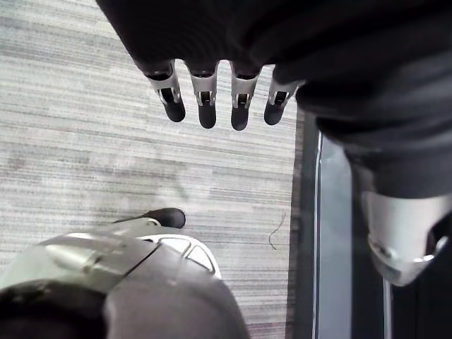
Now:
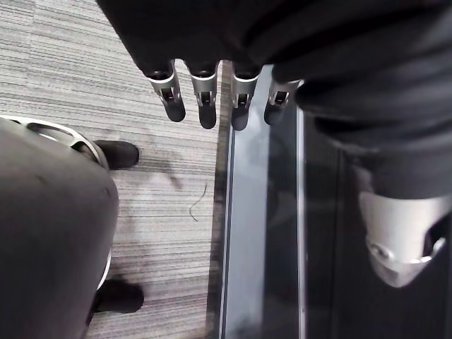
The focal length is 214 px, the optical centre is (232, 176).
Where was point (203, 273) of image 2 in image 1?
[281, 302]
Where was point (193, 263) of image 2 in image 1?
[273, 291]
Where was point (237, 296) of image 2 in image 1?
[327, 328]
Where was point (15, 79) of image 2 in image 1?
[135, 125]
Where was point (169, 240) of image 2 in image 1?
[251, 266]
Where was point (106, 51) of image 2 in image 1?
hidden
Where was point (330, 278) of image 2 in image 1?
[415, 315]
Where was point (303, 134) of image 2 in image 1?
hidden
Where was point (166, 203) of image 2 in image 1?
[248, 231]
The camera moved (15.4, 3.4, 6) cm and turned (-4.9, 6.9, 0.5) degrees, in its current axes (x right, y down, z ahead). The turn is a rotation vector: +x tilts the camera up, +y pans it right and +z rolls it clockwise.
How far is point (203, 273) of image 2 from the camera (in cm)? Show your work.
Match in image 1: (281, 302)
Lens distortion: small
Without the rotation = (281, 302) rotated by (4.9, -6.9, -0.5) degrees = (254, 276)
Shift in x = 254 - 203 = 51 px
Pixels from centre = 254 - 232 = 22 px
Depth = (focal length * move right - pixels from centre * move ahead) / shift = (214 * 15.4 - 22 * 6) / 51 = (3295.6 - 132) / 51 = 3163.6 / 51 = 62.0 cm
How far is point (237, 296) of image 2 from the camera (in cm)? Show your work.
Match in image 1: (327, 328)
Lens distortion: small
Without the rotation = (327, 328) rotated by (4.9, -6.9, -0.5) degrees = (295, 296)
Shift in x = 295 - 237 = 58 px
Pixels from centre = 295 - 232 = 63 px
Depth = (focal length * move right - pixels from centre * move ahead) / shift = (214 * 15.4 - 63 * 6) / 58 = (3295.6 - 378) / 58 = 2917.6 / 58 = 50.3 cm
